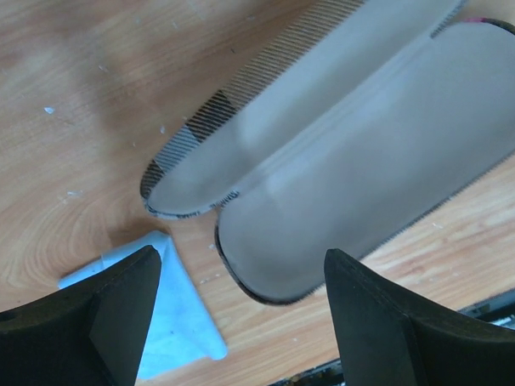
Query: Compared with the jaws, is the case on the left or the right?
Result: right
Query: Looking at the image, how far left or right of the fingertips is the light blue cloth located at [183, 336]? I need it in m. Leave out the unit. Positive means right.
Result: -0.04
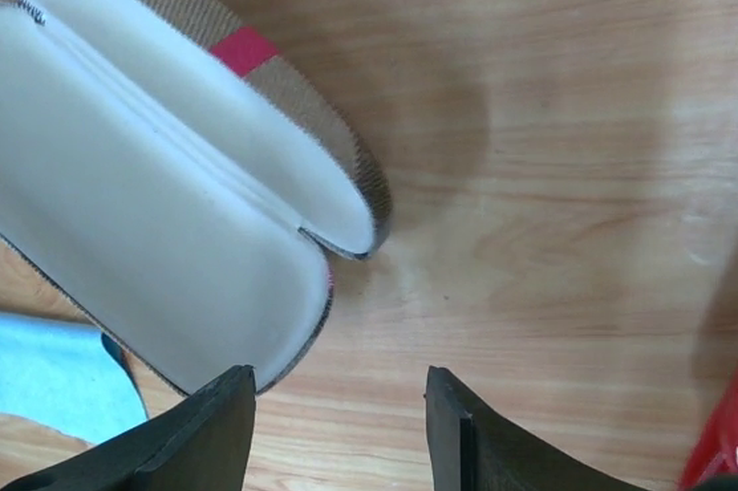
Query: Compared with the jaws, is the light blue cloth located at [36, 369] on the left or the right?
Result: left
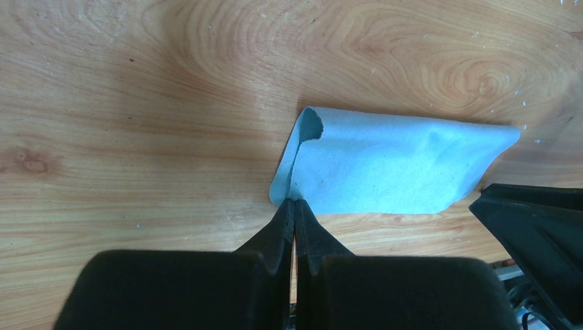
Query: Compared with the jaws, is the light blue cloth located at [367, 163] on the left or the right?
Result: right
